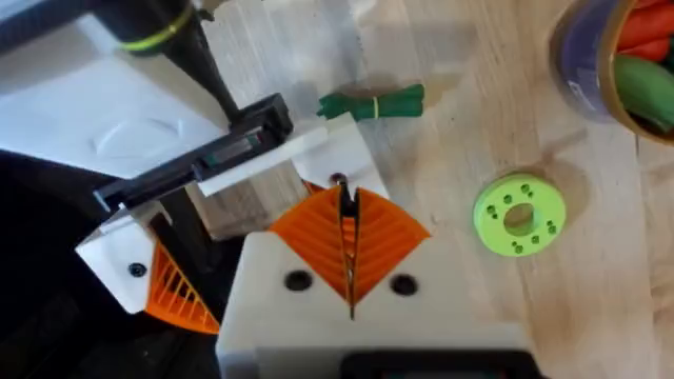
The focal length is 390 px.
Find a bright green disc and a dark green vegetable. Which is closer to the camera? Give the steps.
Bright green disc: at (518, 215), depth ~ 40.6 cm
Dark green vegetable: at (371, 102), depth ~ 34.9 cm
Compare the depths: 34.9 < 40.6
Closer to the camera: dark green vegetable
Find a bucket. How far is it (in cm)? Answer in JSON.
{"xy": [589, 79], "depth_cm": 28.9}
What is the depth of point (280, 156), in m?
0.20
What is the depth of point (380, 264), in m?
0.15
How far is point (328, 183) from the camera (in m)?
0.22
